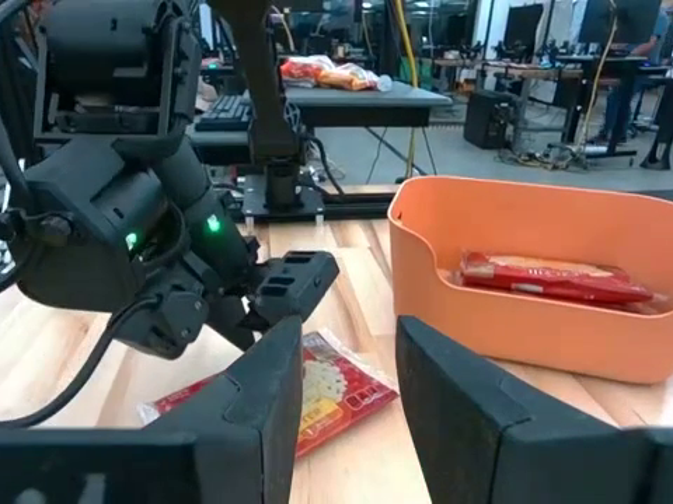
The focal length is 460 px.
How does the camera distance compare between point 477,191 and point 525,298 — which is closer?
point 525,298

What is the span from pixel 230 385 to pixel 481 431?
3.7 centimetres

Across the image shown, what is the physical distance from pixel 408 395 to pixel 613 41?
4.576 m

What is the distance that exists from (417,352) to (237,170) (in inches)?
36.06

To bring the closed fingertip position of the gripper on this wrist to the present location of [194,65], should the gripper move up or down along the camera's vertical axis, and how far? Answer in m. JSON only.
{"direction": "up", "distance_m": 0.124}

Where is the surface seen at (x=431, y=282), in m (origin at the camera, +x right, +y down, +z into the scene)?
(0.080, 0.026, 0.395)

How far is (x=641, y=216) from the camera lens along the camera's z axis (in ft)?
1.532

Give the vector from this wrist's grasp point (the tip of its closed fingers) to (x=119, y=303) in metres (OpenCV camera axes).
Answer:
(-0.118, 0.008, 0.122)

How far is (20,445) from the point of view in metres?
0.032

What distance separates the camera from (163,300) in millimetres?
255

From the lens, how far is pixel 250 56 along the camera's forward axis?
52.2cm

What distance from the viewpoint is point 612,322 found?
1.206ft

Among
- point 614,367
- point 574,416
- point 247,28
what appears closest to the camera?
point 574,416

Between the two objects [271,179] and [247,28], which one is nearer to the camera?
[247,28]

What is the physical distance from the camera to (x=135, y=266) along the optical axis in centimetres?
22.4

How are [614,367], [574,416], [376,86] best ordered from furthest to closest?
[376,86]
[614,367]
[574,416]

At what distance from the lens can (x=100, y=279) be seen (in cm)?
22.3

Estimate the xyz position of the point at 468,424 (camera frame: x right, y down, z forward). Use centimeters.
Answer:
(2.0, 2.6, 7.0)

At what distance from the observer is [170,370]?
38.2 cm

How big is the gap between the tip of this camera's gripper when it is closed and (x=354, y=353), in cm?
31.8

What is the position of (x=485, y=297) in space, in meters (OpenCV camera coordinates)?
(0.123, 0.038, 0.384)

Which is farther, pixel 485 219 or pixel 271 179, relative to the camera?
pixel 271 179

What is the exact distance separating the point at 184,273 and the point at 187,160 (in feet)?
0.237

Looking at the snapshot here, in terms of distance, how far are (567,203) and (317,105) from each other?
0.600 metres

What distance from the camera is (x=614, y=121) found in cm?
397.0

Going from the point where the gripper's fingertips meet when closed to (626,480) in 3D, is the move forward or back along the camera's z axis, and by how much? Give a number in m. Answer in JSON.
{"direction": "back", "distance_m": 0.068}

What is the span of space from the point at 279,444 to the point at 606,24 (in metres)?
4.625
